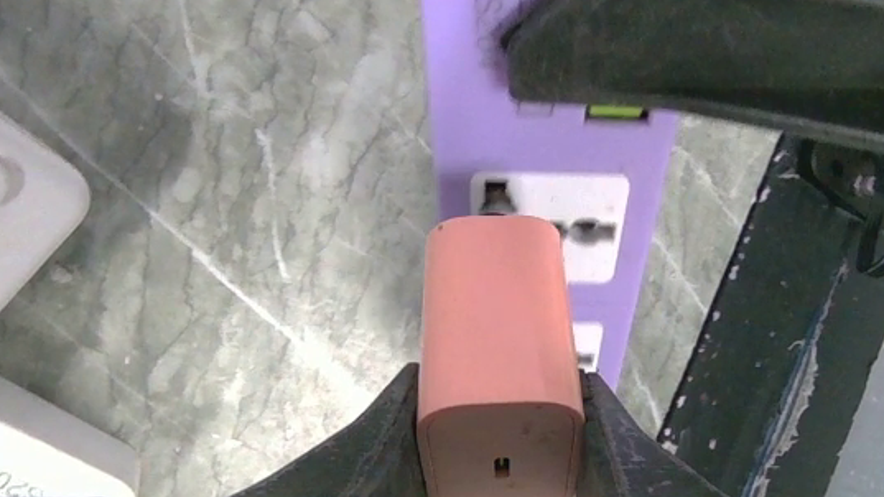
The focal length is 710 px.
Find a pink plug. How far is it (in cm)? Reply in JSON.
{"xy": [497, 377], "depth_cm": 11.1}
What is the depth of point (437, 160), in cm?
14.2
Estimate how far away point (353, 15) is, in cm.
22.3
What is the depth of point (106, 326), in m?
0.201
